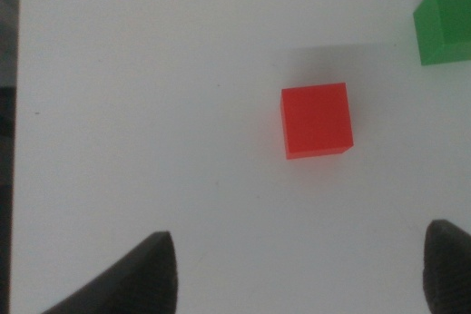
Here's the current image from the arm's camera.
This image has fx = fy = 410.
left or right from the gripper to the red cube at 316,121 = Right
distance, fingertips to the green cube at 458,24 = 27 cm
the red cube at 316,121 depth along approach from the gripper tips = 19 cm
